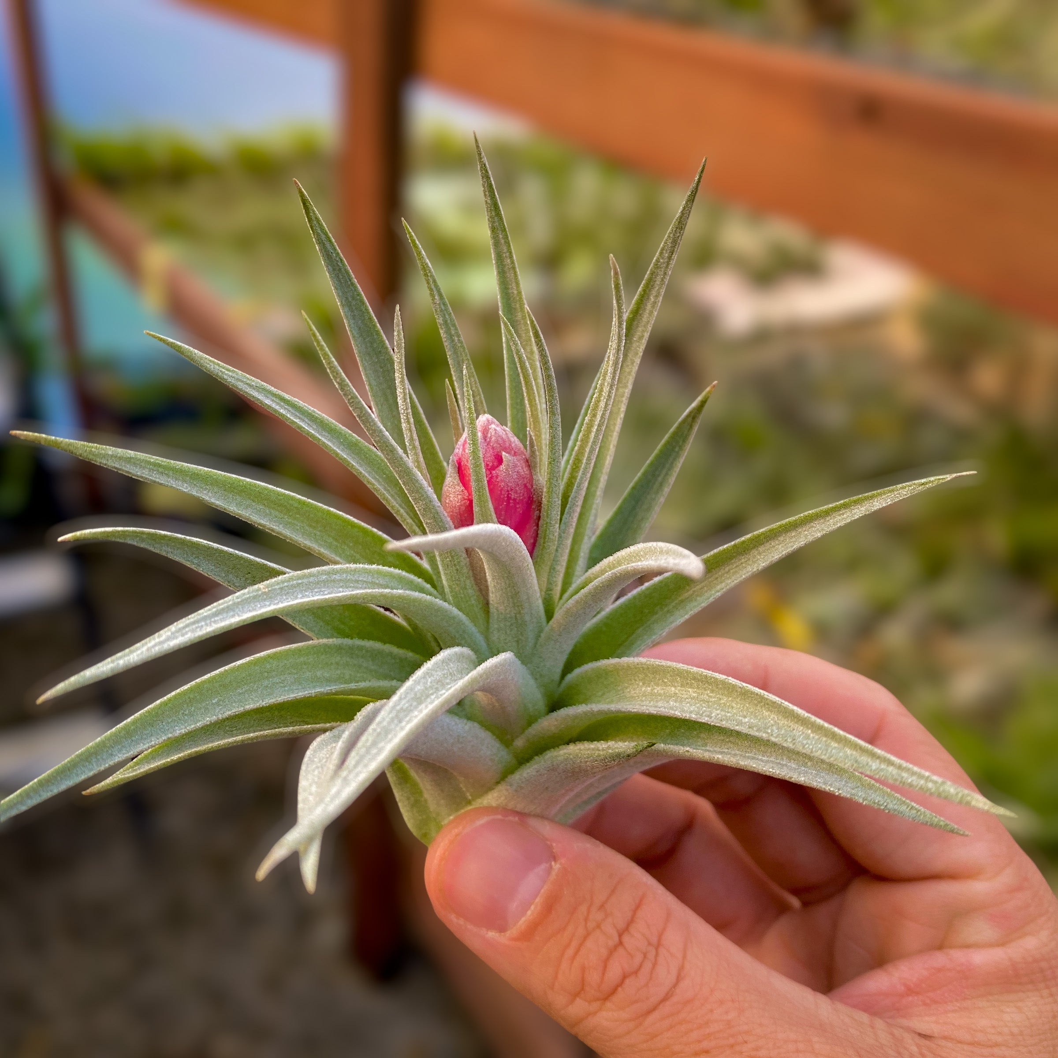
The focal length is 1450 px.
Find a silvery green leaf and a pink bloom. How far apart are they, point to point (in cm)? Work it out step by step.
Silvery green leaf: pixel (720, 713), depth ≈ 18.3 cm
Pink bloom: pixel (497, 480), depth ≈ 20.2 cm
Offset across the image ≈ 4.1 cm
Depth offset = 20.2 - 18.3 = 1.9 cm
Distance = sqrt(offset across the image^2 + depth offset^2) = sqrt(4.1^2 + 1.9^2) = 4.5 cm
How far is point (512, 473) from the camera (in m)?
0.203
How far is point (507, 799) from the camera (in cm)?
21.6
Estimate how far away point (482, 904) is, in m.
0.220
